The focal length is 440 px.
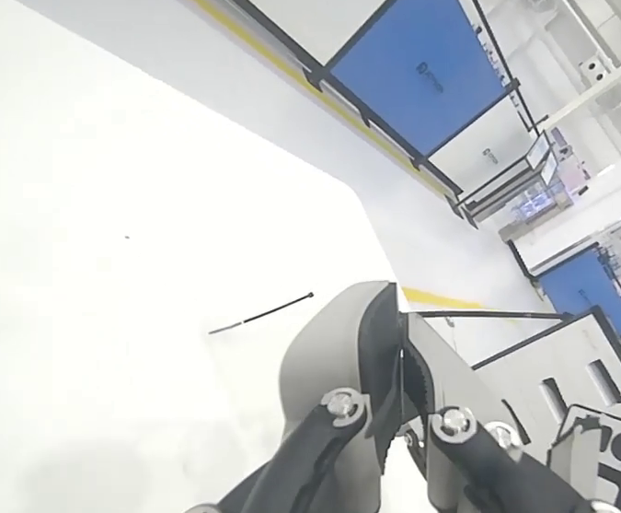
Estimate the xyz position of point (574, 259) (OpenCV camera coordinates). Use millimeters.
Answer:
(2507, 1, 3597)

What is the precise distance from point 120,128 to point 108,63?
0.076 meters

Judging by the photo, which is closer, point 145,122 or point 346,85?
point 145,122

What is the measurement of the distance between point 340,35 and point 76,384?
8.042 ft

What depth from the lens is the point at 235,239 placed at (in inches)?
17.27

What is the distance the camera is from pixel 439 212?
3025mm

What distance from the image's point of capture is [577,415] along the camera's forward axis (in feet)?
0.790

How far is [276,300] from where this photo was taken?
432 millimetres

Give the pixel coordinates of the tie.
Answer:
[279, 308]

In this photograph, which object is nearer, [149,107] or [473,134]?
[149,107]

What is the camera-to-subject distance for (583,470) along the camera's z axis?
8.02 inches

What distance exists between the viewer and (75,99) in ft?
1.291

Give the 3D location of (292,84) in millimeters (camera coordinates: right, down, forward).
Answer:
(-70, -847, 2278)

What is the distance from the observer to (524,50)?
486.4 centimetres

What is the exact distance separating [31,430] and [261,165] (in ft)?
1.232

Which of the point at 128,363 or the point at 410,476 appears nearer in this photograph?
the point at 128,363

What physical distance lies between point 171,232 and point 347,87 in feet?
7.959

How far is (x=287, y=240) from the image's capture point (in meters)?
0.502
